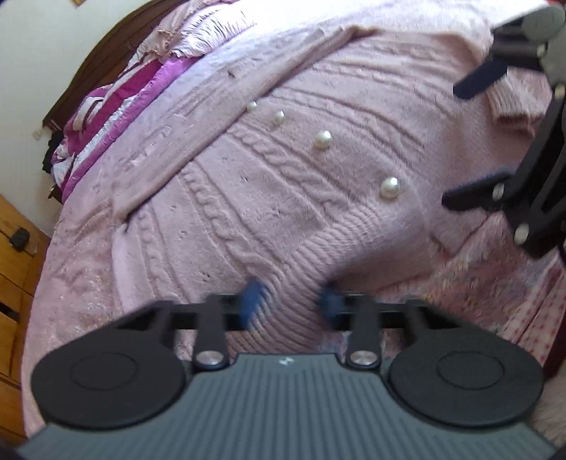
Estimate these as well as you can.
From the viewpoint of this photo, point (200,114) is 34.9 centimetres away.
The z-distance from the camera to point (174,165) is 28.8 centimetres.
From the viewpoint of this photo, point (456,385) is 4.2 centimetres away.
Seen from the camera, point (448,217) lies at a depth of 15.2 centimetres.
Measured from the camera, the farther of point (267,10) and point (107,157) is point (267,10).
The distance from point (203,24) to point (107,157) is 83.7 centimetres.
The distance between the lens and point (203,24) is 105.7 centimetres.
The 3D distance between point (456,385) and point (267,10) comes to 164.9 centimetres.
